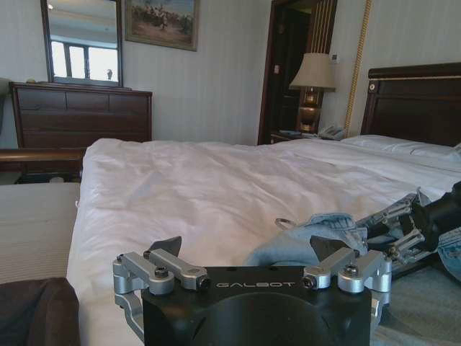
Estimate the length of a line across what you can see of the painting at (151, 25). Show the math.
Real size ≈ 79.8 cm
Edge pixels: (125, 25), (197, 25)
Size in the image = 197 - 125 = 72 px
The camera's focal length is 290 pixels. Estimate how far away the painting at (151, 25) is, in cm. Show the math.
Distance = focal length * real size / size in the image = 290 * 79.8 / 72 = 321.4 cm
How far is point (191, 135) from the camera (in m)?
3.626
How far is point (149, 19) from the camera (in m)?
3.051
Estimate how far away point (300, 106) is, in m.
2.773
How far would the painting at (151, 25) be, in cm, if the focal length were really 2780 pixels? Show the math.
Distance = focal length * real size / size in the image = 2780 * 79.8 / 72 = 3081.2 cm
